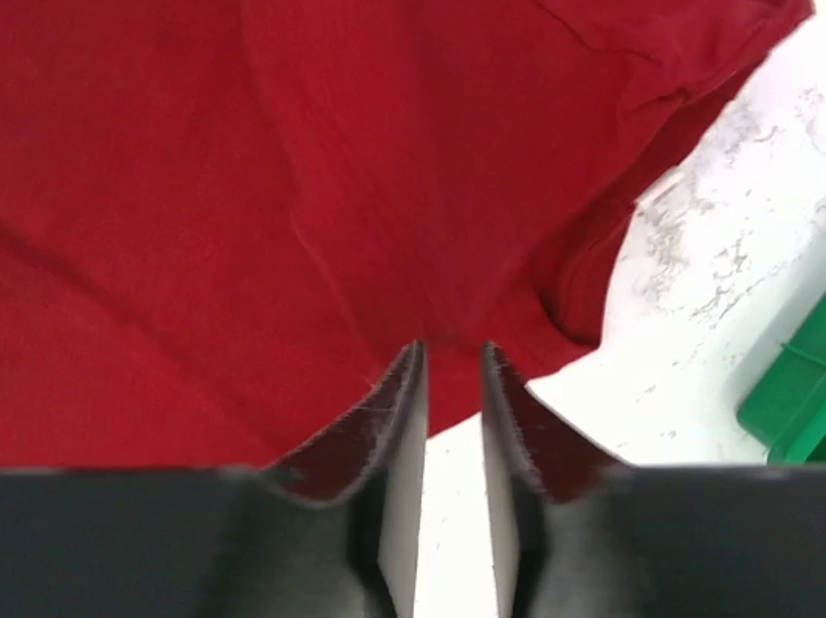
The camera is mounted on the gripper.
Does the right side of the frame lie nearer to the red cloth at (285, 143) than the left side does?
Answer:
no
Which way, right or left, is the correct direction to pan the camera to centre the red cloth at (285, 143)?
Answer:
left
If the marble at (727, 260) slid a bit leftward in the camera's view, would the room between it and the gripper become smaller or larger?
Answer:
smaller
